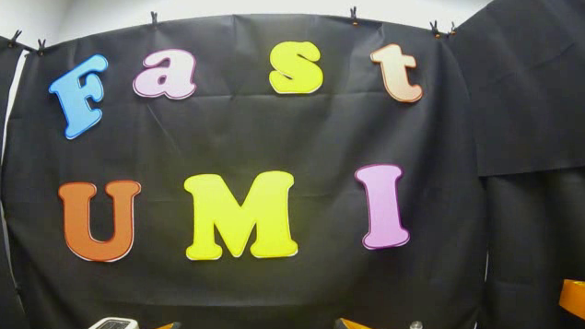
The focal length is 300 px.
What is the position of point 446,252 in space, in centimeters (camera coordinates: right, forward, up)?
(53.2, 86.3, -31.9)

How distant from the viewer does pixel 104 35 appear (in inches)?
35.24

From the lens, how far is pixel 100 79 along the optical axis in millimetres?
858

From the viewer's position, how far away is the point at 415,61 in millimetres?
1033

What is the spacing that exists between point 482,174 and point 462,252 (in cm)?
31.9

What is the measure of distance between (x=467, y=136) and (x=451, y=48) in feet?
1.529

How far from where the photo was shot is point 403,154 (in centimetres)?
92.8

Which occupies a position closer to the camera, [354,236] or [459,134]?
[354,236]

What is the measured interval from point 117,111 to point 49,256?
0.609m

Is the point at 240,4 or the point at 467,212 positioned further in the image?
the point at 240,4

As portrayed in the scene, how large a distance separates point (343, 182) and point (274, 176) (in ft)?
0.702

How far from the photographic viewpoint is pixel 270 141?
902mm

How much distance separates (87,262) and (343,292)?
82.8cm

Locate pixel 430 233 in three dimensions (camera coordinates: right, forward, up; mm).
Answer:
(468, 885, -245)

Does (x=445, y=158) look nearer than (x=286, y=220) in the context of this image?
No

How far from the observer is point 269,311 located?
0.776 meters

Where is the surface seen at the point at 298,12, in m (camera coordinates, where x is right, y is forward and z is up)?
(0.041, 1.030, 0.690)

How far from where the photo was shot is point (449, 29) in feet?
3.685

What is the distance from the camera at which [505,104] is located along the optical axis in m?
0.808

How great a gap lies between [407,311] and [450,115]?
0.798 meters

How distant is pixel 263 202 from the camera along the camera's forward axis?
2.805 feet
